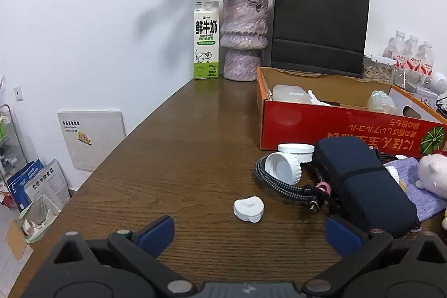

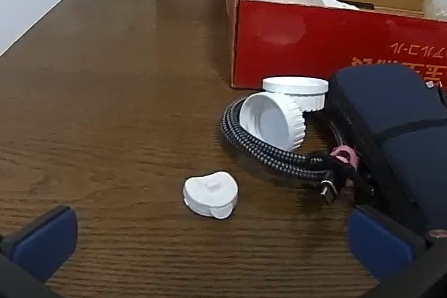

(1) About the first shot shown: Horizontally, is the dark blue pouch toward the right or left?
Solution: right
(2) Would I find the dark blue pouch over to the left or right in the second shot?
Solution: right
